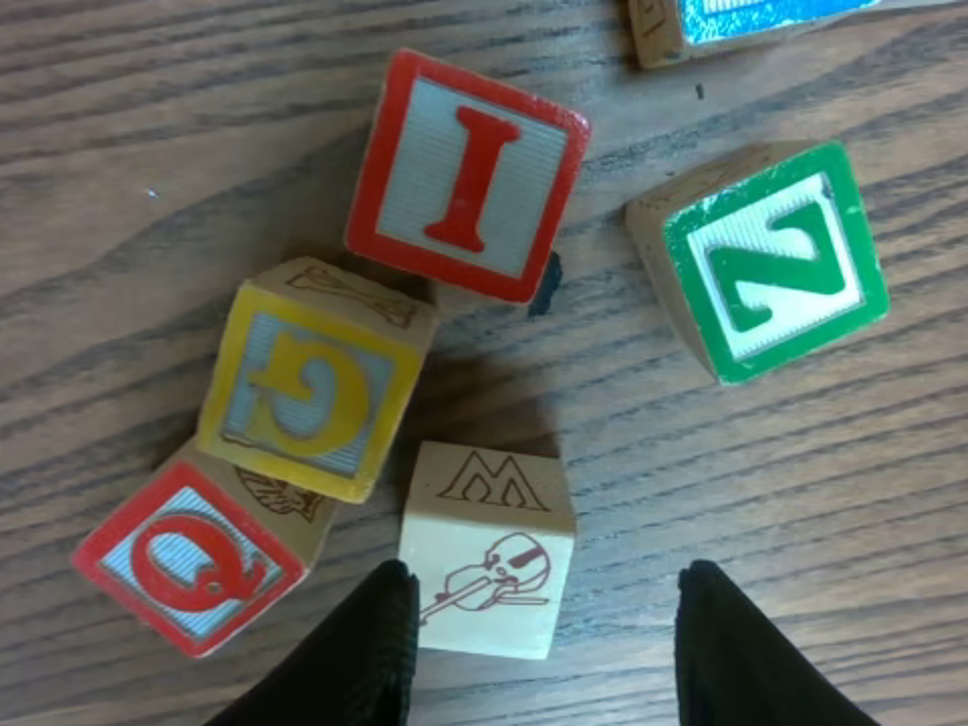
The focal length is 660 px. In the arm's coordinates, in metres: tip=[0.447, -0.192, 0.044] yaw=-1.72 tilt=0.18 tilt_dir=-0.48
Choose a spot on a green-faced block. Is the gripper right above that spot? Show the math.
Green-faced block: at (749, 230)
Where the gripper would land: (526, 527)
Offset right in the picture ≈ 0.033 m
Offset up in the picture ≈ 0.051 m
Picture right, in the arm's axes = (cos(yaw), sin(yaw)) = (cos(-1.72), sin(-1.72)) = (-0.149, -0.989)
Picture up, in the arm's axes = (-sin(yaw), cos(yaw)) = (0.989, -0.149)
Move = offset right × picture right + offset up × picture up = 0.033 × (-0.149, -0.989) + 0.051 × (0.989, -0.149) = (0.046, -0.040) m
New position = tip + move = (0.447, -0.192) + (0.046, -0.040) = (0.493, -0.232) m
Length of the move = √(0.046² + (-0.040)²) = 0.061 m
Lined up (within 0.02 m)? 0.061 ≥ 0.02, so no
